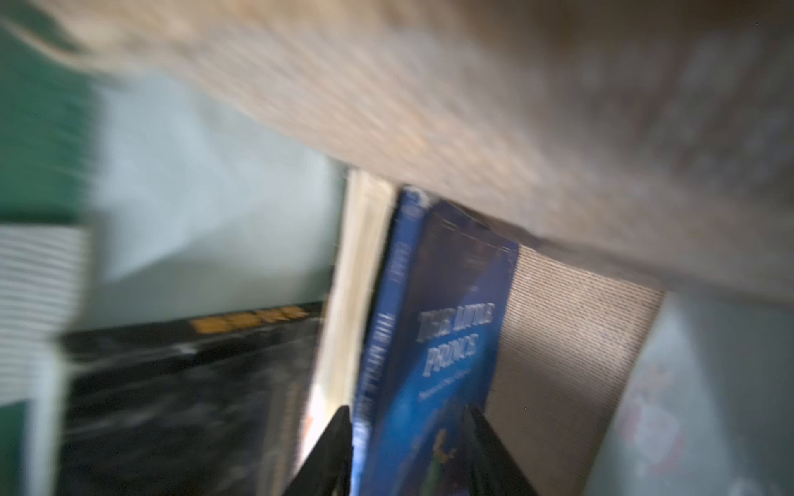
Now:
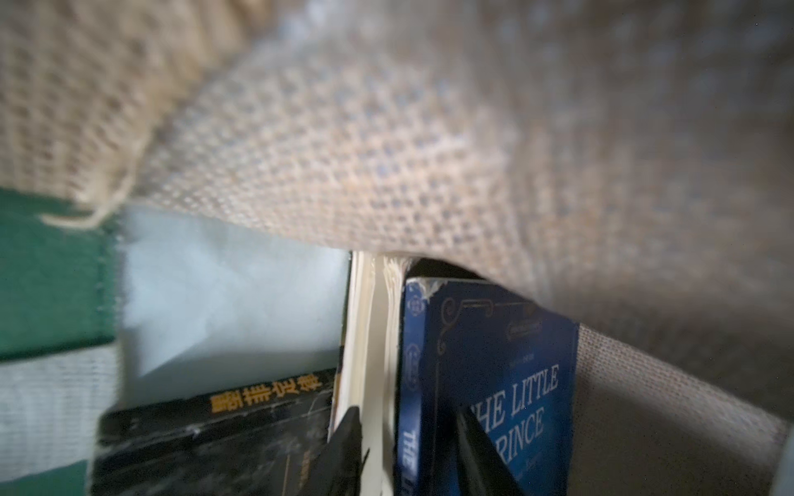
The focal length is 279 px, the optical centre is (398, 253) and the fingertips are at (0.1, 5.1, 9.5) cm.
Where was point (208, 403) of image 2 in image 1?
[190, 325]
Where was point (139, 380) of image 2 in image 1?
[106, 288]
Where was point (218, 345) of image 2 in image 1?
[198, 258]
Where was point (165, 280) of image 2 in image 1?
[149, 155]
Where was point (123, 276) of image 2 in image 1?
[99, 133]
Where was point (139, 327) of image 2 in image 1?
[112, 213]
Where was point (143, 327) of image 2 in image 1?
[116, 213]
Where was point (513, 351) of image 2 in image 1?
[465, 278]
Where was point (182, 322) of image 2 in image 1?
[162, 218]
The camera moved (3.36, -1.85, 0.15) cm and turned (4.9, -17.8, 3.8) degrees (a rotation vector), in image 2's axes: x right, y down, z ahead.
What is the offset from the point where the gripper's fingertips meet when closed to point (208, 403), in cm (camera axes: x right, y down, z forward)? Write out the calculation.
Match in image 1: (190, 325)
Lens distortion: small
Without the rotation = (190, 325) rotated by (-4.9, 17.8, -3.8) degrees = (304, 347)
Parallax in x = 304 - 208 = 96 px
Pixels from centre = 304 - 398 = -94 px
Depth = (focal length × move right - pixels from centre × move ahead) / parallax = (279 × 3.36 - (-94) × 0.15) / 96 = (937.44 - (-14.1)) / 96 = 951.54 / 96 = 9.9 cm
Right of the camera ≈ -6.8 cm
Down from the camera ≈ 5.0 cm
Offset = (right, down, depth) - fingertips = (-6.8, 5.0, 9.9) - (0.1, 5.1, 9.5) = (-6.9, -0.1, 0.4) cm
If I closed now, would that point be between the fingertips? no
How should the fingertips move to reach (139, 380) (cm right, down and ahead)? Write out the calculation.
Match in image 1: (106, 288)
Lens distortion: small
Without the rotation = (106, 288) rotated by (-4.9, 17.8, -3.8) degrees = (247, 315)
Parallax in x = 247 - 139 = 108 px
Pixels from centre = 247 - 398 = -151 px
Depth = (focal length × move right - pixels from centre × move ahead) / parallax = (279 × 3.36 - (-151) × 0.15) / 108 = (937.44 - (-22.65)) / 108 = 960.09 / 108 = 8.9 cm
Right of the camera ≈ -8.3 cm
Down from the camera ≈ 3.8 cm
Offset = (right, down, depth) - fingertips = (-8.3, 3.8, 8.9) - (0.1, 5.1, 9.5) = (-8.4, -1.3, -0.6) cm
If I closed now, would that point be between the fingertips? no
